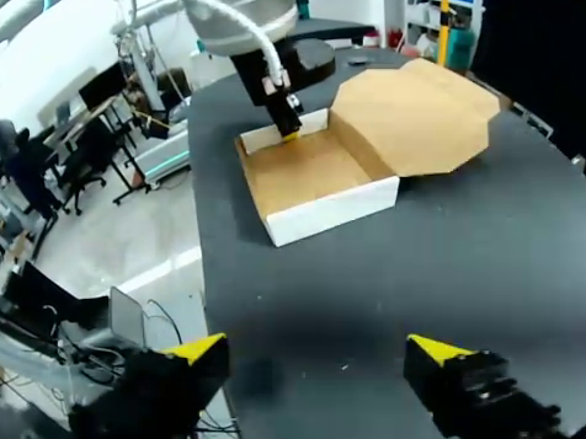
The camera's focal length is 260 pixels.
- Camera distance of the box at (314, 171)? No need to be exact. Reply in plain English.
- Depth: 338 millimeters.
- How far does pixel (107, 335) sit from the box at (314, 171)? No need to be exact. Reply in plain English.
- Around 961 millimeters, point to point.
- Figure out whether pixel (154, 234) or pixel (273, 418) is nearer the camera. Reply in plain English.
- It looks like pixel (273, 418) is nearer.
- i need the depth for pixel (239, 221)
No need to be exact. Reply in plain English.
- That's 306 millimeters.
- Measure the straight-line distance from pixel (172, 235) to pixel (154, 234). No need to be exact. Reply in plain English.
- Close to 167 millimeters.
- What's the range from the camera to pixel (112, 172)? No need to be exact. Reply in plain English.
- Roughly 2194 millimeters.
